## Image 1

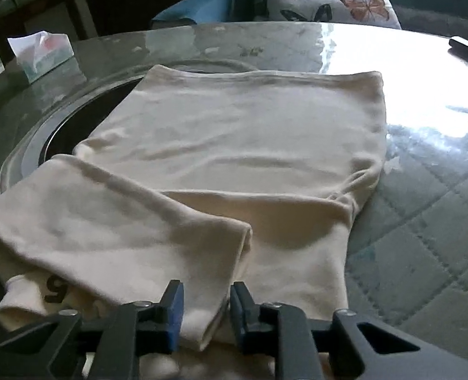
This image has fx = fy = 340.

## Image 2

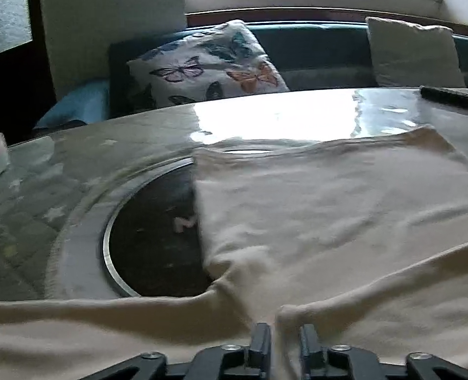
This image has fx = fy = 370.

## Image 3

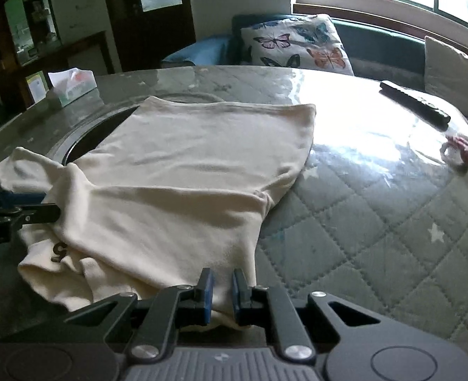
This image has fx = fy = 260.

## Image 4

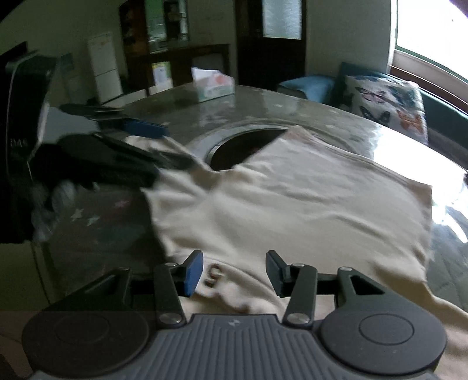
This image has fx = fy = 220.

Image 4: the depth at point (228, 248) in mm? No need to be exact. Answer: 205 mm
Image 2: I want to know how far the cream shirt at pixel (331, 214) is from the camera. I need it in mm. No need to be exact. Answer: 281 mm
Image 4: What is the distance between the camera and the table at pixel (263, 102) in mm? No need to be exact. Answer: 538 mm
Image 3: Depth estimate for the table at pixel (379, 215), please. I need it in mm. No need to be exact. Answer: 214 mm
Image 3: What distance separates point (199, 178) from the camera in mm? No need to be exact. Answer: 263 mm
